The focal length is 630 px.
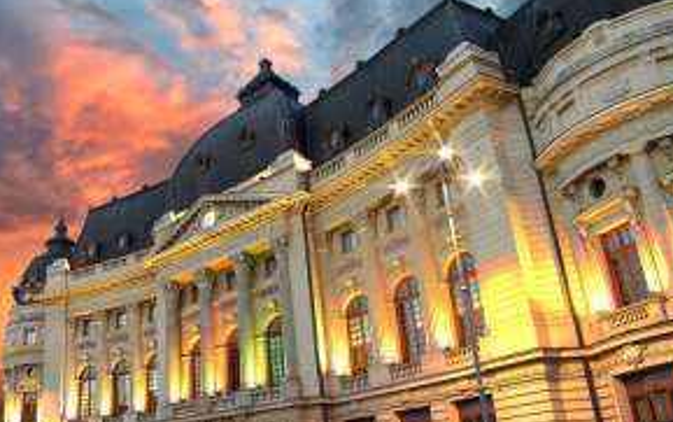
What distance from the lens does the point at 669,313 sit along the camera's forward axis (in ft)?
83.6

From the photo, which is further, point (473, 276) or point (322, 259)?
point (322, 259)

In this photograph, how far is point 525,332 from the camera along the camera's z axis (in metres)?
27.9

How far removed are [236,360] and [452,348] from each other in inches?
656

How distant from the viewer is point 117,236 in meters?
54.6

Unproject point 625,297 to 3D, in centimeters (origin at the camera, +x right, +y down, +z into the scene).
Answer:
(1096, 364, 2837)

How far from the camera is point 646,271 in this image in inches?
1072

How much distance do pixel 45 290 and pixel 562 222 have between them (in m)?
41.0

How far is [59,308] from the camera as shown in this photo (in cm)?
5034

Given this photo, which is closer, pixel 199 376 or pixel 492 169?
pixel 492 169

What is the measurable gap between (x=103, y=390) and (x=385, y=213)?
26.9m

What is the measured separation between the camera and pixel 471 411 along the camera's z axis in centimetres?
2949

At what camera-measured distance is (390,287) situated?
3497cm

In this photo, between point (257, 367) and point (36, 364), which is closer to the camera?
point (257, 367)

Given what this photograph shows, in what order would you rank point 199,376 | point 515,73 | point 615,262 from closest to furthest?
point 615,262
point 515,73
point 199,376

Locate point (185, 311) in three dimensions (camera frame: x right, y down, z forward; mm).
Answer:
(-11162, 7381, 44374)

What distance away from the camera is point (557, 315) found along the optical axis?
1135 inches

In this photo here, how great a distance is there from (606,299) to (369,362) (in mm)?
12019

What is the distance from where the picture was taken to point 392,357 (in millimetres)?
33516

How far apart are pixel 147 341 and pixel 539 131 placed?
3029 cm

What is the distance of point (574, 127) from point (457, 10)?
12.6 metres

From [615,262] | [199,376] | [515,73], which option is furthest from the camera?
[199,376]

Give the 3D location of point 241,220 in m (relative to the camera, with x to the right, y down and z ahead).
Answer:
(-6.42, 0.67, 40.77)
